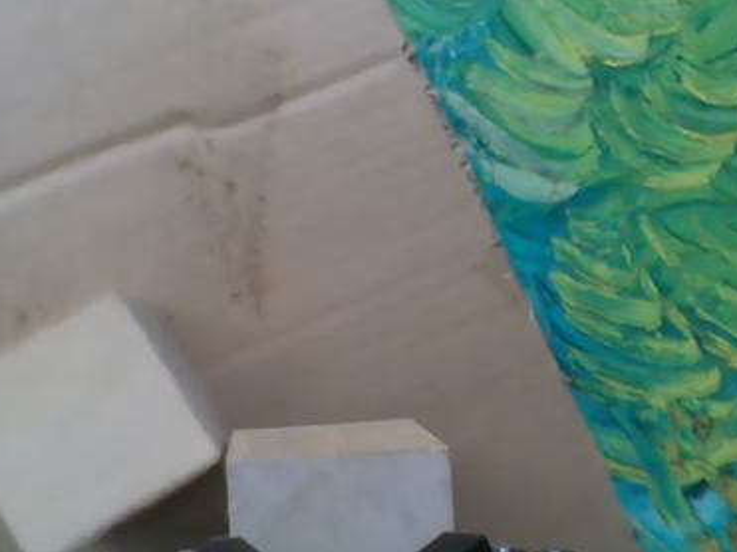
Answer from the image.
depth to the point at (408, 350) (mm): 326
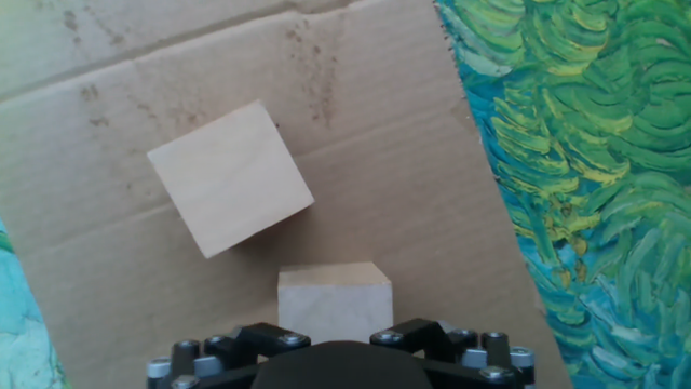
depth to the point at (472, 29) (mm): 322
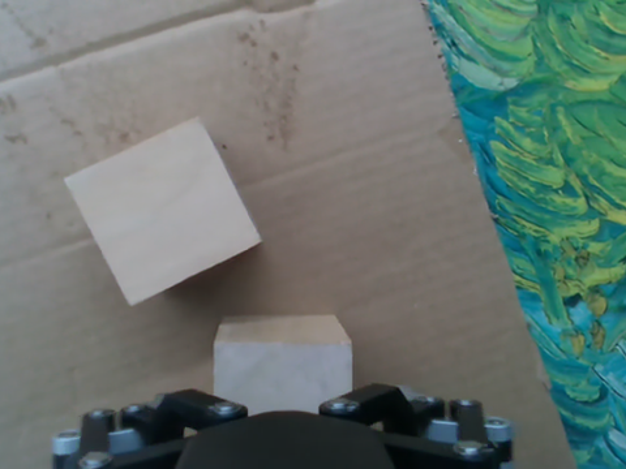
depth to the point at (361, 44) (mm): 304
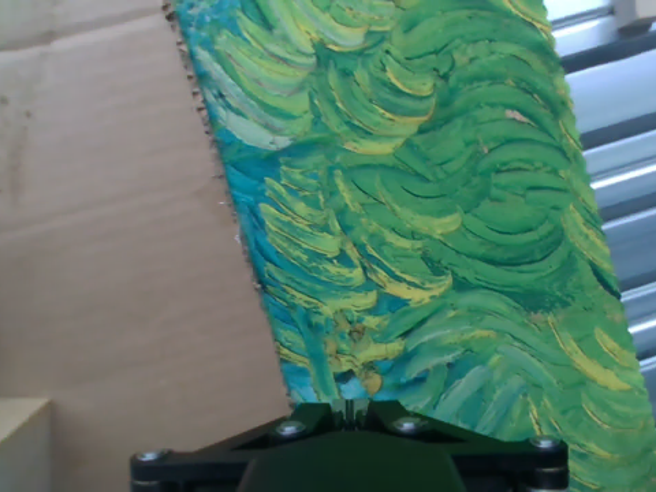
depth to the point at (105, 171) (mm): 296
